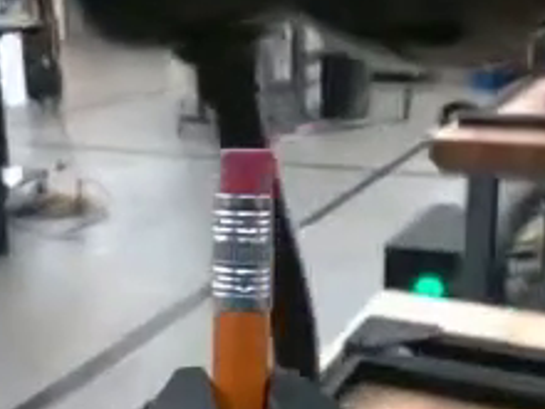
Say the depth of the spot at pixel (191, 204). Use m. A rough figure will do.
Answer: 4.30 metres from the camera.
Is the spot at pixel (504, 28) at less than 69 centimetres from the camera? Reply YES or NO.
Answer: YES.
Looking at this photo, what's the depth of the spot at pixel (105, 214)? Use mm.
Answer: 4171 millimetres or so.
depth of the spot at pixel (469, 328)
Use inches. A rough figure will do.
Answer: Approximately 26 inches.
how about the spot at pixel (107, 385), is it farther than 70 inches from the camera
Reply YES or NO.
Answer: YES.
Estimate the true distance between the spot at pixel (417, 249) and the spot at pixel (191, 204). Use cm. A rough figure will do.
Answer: My estimate is 237 centimetres.
